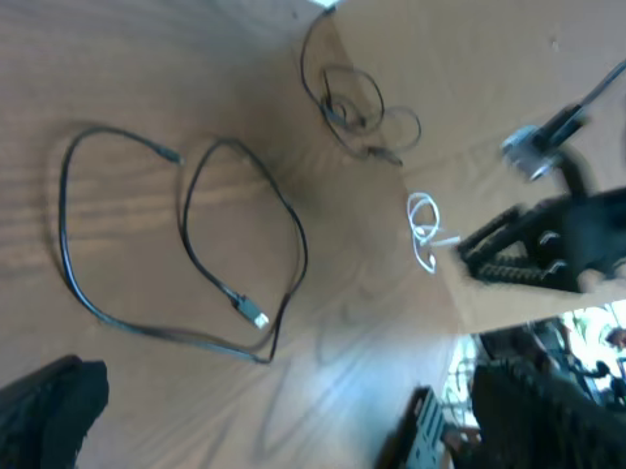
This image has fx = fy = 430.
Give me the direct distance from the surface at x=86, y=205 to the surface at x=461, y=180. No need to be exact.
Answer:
around 78cm
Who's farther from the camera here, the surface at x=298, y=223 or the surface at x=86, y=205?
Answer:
the surface at x=298, y=223
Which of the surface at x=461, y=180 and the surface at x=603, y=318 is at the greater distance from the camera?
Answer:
the surface at x=603, y=318
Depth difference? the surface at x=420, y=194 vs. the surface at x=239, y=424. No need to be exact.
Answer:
around 59cm
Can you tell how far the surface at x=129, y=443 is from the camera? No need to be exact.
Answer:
around 29cm
